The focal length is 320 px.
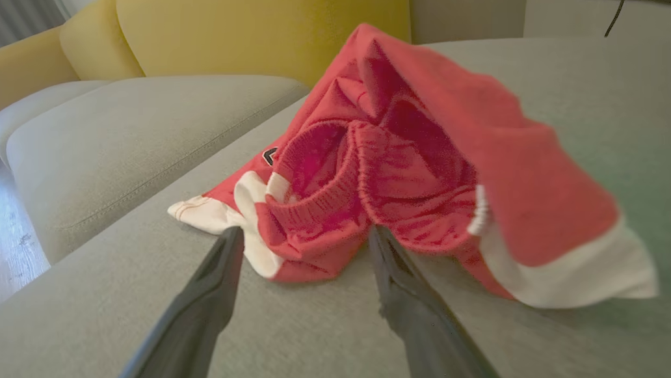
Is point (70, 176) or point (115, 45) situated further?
point (115, 45)

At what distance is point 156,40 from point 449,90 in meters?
1.309

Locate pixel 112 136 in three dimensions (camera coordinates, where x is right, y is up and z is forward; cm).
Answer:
(-42.1, 10.0, 56.4)

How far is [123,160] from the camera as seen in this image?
485mm

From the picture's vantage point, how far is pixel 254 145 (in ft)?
1.176

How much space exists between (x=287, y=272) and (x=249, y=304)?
0.029 metres

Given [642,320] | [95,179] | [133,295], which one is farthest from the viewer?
[95,179]

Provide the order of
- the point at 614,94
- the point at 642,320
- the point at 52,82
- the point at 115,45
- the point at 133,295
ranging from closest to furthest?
the point at 642,320
the point at 133,295
the point at 614,94
the point at 115,45
the point at 52,82

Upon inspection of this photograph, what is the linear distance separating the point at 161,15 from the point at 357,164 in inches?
45.91

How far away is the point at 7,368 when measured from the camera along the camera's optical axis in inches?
6.40

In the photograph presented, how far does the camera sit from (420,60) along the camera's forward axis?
127 mm

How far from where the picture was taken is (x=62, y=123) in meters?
0.796

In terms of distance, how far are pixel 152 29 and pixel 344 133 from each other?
124.4cm

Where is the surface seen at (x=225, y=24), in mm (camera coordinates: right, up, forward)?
(-285, 426, 818)

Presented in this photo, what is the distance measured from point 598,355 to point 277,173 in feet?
0.551

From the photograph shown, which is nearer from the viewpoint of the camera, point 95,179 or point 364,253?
point 364,253

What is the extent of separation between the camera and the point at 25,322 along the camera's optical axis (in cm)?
19.6

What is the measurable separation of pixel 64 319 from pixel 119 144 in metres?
0.427

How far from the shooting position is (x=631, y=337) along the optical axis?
5.23 inches

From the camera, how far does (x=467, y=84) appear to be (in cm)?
12.9

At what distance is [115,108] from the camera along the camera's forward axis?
2.453 ft

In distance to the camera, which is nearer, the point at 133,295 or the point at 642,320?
the point at 642,320

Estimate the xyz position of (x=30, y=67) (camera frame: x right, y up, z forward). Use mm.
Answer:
(-1987, 802, 1874)
